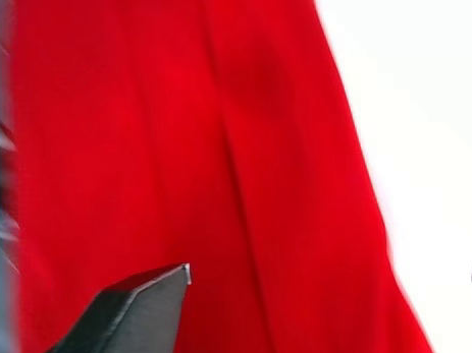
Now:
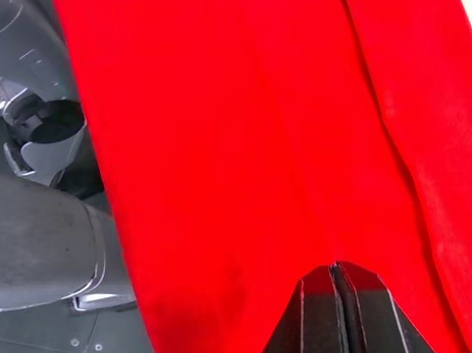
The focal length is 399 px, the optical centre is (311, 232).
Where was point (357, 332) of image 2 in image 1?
on the gripper
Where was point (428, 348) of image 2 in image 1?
on the gripper
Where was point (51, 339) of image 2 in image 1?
out of view
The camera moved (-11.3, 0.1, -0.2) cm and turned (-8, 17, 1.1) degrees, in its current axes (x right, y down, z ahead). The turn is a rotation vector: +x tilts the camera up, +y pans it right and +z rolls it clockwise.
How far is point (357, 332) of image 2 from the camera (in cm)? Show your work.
In image 1: it moves with the camera, so can't triangulate
Depth: about 6.7 cm
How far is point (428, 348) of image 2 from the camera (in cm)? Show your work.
In image 1: it moves with the camera, so can't triangulate
Depth: about 6.7 cm
